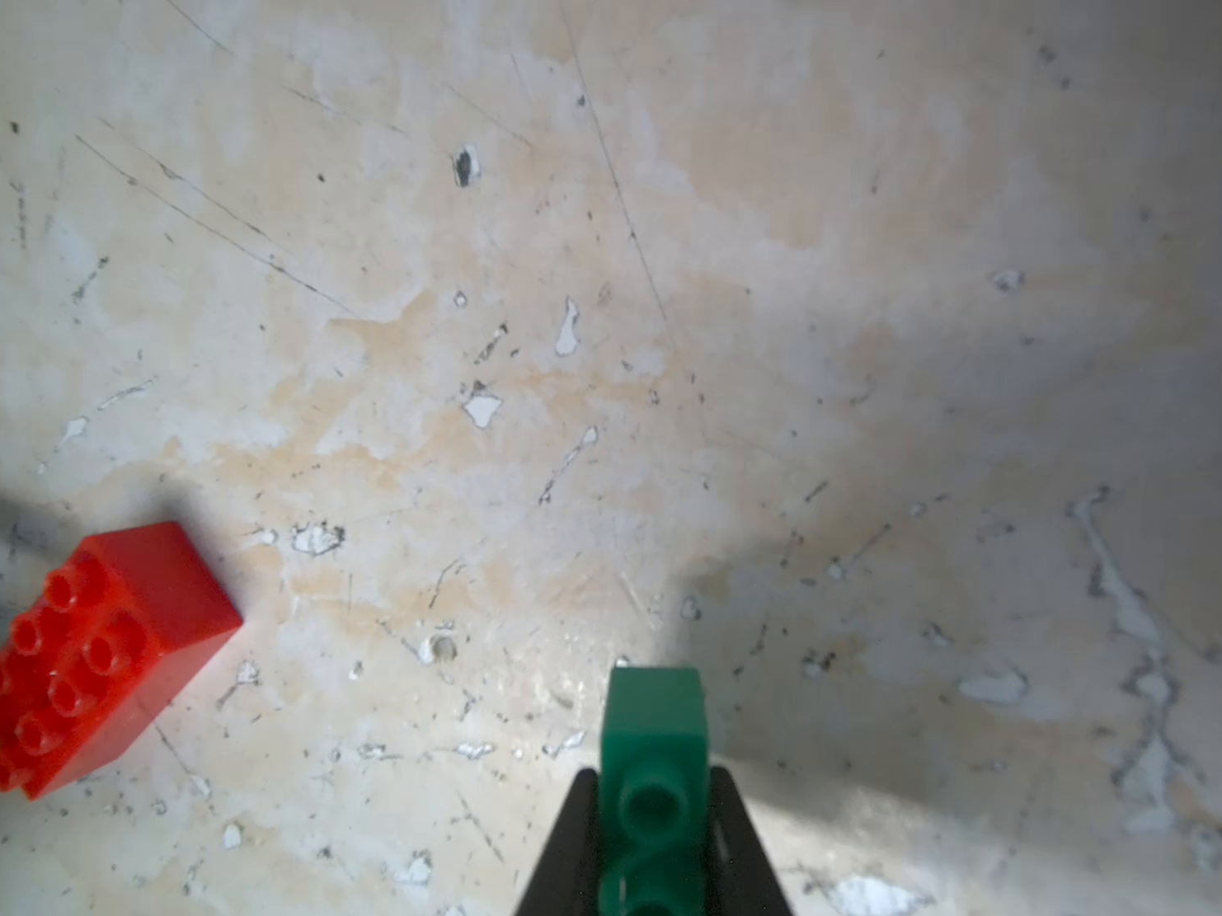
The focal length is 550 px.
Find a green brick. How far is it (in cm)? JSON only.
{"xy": [652, 733], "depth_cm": 7.6}
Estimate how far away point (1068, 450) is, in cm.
9.2
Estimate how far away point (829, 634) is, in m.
0.104
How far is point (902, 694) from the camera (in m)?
0.102
